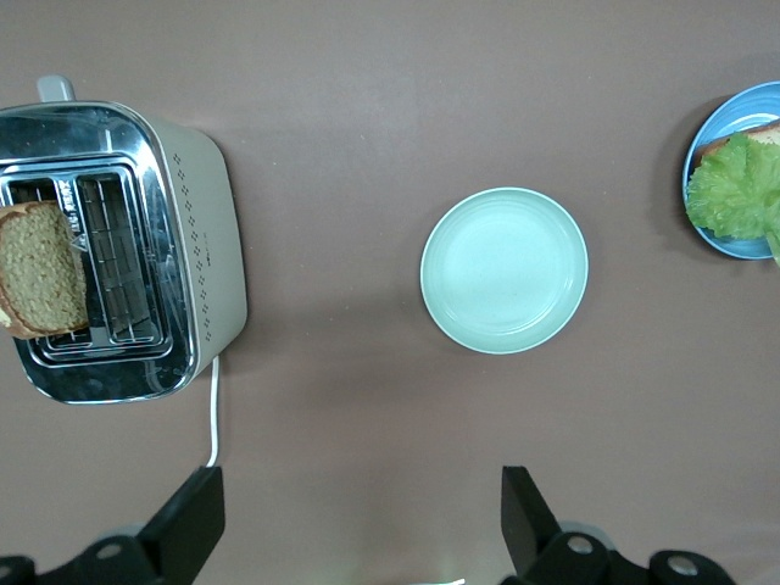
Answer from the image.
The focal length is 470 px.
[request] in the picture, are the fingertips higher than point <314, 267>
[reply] No.
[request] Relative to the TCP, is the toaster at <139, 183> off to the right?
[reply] No.
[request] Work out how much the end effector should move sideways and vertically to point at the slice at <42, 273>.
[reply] Left by 269 mm; up by 63 mm.
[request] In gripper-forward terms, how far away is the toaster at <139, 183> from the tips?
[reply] 217 mm.
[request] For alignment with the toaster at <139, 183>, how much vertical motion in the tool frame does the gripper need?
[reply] Up by 134 mm.
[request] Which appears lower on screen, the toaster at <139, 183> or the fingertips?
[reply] The fingertips.
